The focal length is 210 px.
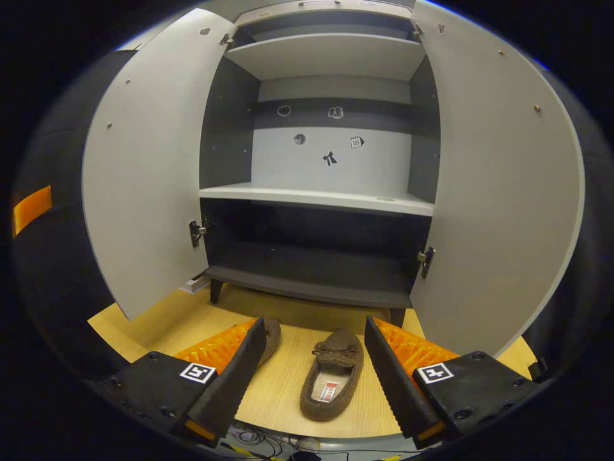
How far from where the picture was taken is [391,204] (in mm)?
296

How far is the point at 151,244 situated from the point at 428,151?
0.560m

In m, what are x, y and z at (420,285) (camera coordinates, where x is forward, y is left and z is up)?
(0.310, -0.200, -0.109)

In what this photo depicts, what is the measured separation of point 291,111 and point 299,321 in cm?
67.5

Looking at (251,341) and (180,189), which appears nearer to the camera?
(251,341)

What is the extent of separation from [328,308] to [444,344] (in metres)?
0.308

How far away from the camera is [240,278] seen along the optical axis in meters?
0.379

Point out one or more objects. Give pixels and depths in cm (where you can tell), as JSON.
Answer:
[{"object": "open shoe cabinet", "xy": [315, 195], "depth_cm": 32.3}, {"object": "brown slipper", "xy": [332, 378]}, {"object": "wooden floor", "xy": [175, 319], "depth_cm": 34.9}]

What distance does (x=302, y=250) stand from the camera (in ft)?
1.834

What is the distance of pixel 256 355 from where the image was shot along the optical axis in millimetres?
110

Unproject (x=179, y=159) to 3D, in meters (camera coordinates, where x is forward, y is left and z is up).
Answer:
(0.325, 0.252, 0.158)

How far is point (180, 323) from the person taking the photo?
34.2 centimetres

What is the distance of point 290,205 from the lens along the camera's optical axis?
600mm

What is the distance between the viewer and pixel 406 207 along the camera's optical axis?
0.292 metres

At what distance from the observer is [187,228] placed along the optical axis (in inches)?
14.24

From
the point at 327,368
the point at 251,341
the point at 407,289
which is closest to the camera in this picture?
the point at 251,341

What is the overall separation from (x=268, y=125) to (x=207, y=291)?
23.40 inches

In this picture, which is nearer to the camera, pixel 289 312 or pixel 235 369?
pixel 235 369
